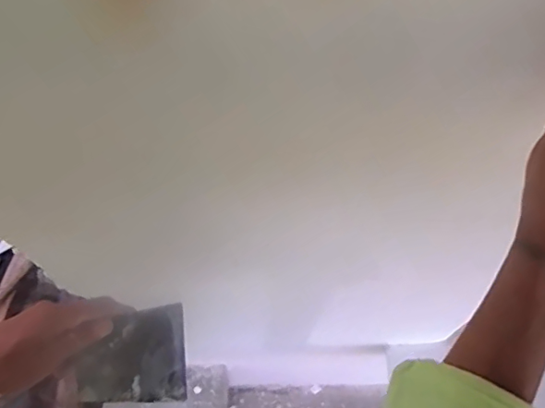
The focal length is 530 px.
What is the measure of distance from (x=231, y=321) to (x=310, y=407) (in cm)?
60.8

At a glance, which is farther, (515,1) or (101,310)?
(101,310)

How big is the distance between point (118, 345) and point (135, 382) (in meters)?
0.04

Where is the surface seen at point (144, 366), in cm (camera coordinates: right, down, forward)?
(-12.1, 15.4, 50.8)

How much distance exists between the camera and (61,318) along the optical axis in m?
0.47

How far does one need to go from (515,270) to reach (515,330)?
37 millimetres

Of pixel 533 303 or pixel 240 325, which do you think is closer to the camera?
pixel 533 303

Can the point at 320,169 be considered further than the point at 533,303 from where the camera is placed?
Yes

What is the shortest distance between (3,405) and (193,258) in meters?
1.27

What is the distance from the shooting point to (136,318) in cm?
50.1

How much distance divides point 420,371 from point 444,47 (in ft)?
0.72

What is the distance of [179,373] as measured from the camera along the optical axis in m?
0.51

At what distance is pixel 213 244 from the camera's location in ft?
4.73

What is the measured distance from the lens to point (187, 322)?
151.5 centimetres

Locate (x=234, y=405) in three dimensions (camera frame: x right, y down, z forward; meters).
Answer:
(-0.137, 0.720, 1.886)

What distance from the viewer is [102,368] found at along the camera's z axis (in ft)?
1.64

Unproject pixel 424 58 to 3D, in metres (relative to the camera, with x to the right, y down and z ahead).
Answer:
(0.104, -0.099, 0.365)

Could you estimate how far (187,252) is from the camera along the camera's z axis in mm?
1453

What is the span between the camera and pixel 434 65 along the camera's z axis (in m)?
0.37

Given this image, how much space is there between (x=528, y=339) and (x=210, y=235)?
1.16 m

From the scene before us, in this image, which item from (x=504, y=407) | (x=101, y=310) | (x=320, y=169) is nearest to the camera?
(x=504, y=407)

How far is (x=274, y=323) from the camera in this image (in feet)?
4.88

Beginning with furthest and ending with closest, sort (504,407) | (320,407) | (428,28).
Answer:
(320,407) > (428,28) > (504,407)
